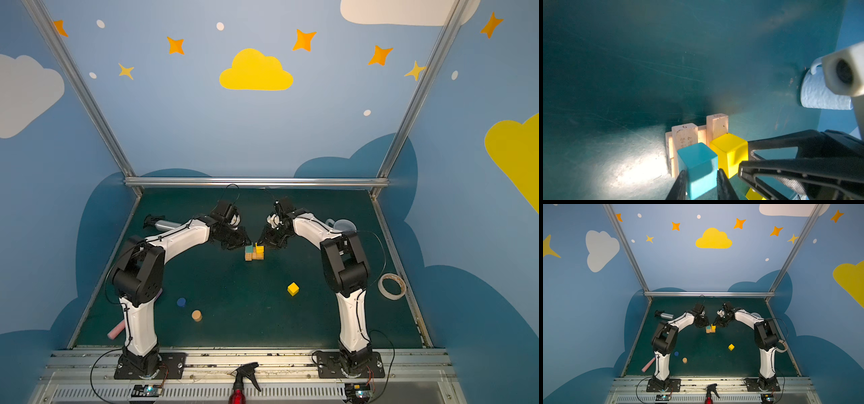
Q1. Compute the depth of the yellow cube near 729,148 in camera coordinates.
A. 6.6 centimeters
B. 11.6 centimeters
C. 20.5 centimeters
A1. B

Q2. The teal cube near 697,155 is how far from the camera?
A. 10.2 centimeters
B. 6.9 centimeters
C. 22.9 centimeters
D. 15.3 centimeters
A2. A

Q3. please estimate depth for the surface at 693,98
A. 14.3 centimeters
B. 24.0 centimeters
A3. A

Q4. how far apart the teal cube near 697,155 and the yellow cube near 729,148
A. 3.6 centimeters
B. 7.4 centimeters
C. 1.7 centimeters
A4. A

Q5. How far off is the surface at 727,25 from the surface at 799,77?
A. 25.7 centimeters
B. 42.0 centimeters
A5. A

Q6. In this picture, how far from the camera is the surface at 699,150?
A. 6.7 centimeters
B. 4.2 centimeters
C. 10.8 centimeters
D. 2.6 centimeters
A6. C

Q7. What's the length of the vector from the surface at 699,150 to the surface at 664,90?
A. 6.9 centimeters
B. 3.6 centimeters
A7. A

